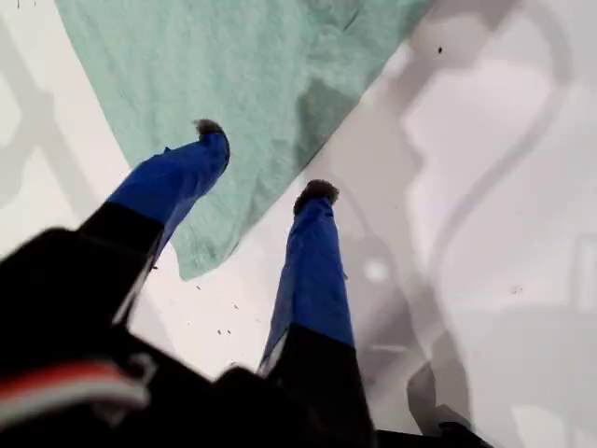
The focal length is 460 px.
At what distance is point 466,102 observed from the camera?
0.255 metres

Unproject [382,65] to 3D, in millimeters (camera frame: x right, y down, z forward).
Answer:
(51, -92, 267)

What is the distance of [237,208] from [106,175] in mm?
119

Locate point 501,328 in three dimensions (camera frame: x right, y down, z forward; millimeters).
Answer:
(123, 62, 276)

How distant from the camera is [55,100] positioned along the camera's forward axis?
37.0 centimetres

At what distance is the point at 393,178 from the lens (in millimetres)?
279

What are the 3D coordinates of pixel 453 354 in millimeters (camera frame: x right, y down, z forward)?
(100, 82, 290)

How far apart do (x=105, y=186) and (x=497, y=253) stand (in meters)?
0.293

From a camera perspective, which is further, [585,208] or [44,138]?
[44,138]

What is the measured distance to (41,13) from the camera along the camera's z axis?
0.355 meters

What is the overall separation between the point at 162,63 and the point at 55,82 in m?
0.106

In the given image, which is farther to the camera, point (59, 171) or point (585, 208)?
point (59, 171)

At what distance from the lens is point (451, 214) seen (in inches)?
10.65

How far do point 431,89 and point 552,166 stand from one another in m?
0.077

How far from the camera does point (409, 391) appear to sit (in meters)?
0.309

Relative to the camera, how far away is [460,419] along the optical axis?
300mm

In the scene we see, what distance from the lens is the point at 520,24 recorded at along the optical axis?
0.238 metres

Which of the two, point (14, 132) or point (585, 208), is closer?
point (585, 208)

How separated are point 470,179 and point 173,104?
0.679ft

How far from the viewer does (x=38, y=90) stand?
0.374 m

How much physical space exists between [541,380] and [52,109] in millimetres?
402
